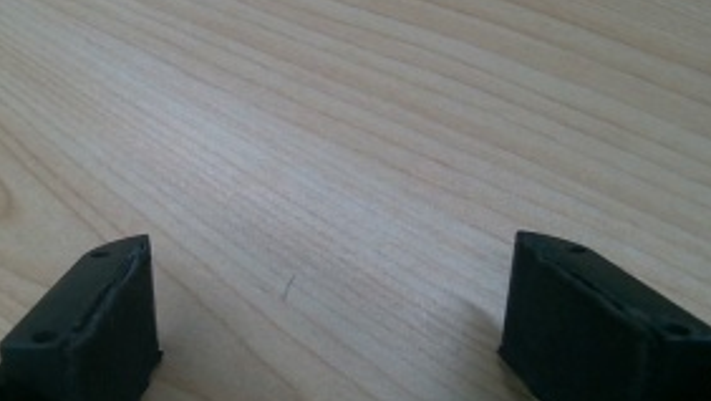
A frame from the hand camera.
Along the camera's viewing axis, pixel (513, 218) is 12.8 cm out.
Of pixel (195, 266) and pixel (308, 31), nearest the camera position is pixel (195, 266).
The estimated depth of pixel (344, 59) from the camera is 15.0 cm.
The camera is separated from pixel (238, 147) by 13.0 cm.
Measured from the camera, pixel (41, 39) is 14.3 cm away.
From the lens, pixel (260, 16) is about 15.6 cm away.
